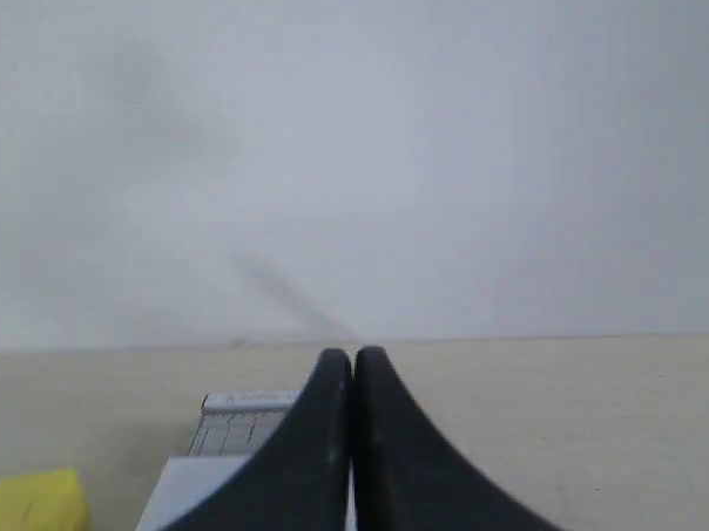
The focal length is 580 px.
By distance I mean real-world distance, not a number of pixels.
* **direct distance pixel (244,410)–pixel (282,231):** 7.8 in
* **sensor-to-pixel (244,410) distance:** 22.6 in
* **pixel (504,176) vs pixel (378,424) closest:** Pixel (378,424)
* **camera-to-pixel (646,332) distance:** 26.7 in
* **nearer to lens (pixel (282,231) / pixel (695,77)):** Pixel (695,77)
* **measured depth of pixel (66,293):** 28.5 in
